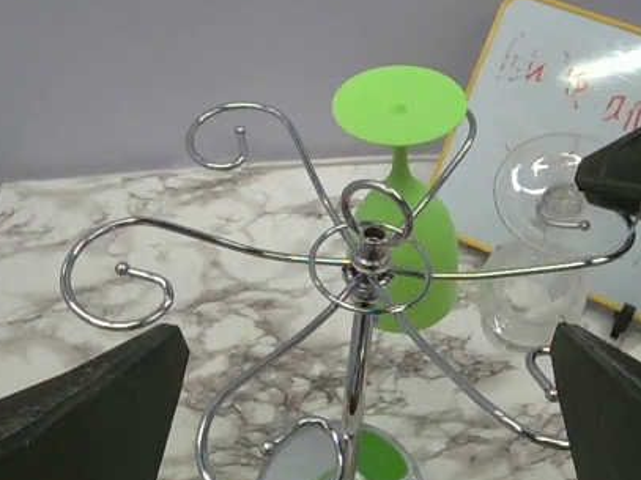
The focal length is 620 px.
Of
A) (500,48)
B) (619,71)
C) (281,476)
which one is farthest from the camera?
(500,48)

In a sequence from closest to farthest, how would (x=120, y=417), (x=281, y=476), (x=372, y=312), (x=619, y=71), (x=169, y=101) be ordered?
(x=120, y=417), (x=372, y=312), (x=281, y=476), (x=619, y=71), (x=169, y=101)

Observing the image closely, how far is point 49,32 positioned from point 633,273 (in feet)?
2.162

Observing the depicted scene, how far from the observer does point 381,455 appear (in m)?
0.530

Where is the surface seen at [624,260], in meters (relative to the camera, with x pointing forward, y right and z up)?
(0.625, 0.324, -0.021)

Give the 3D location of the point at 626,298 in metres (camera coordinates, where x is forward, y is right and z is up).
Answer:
(0.627, 0.328, -0.062)

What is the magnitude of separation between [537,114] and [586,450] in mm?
598

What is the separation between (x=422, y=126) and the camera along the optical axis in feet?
1.076

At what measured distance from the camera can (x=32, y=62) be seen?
69.7cm

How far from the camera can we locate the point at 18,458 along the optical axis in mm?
88

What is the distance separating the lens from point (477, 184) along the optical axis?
2.268ft

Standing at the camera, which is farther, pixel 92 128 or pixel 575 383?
pixel 92 128

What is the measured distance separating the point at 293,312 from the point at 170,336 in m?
0.519

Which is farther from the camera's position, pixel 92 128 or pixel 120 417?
pixel 92 128

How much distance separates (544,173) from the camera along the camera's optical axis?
293mm

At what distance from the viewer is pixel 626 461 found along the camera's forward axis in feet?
0.318

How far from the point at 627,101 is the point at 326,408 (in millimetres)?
441

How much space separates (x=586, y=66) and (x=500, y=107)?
0.100 meters

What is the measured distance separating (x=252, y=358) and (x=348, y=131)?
34.8cm

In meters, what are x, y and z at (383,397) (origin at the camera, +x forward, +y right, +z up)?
(0.591, 0.061, -0.153)

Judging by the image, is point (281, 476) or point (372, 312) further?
point (281, 476)

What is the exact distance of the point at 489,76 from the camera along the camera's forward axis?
678 mm

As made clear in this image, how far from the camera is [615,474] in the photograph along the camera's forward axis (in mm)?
102
